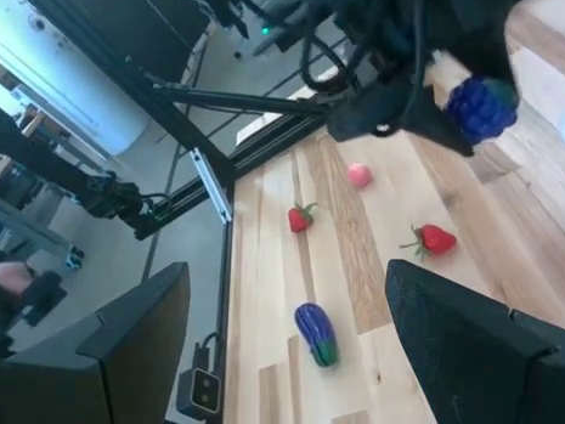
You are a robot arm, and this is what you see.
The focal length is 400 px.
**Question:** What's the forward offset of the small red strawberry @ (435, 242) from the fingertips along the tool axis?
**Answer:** 26.3 centimetres

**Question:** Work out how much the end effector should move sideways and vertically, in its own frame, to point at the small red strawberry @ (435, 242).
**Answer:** 17.4 centimetres right and 11.6 centimetres down

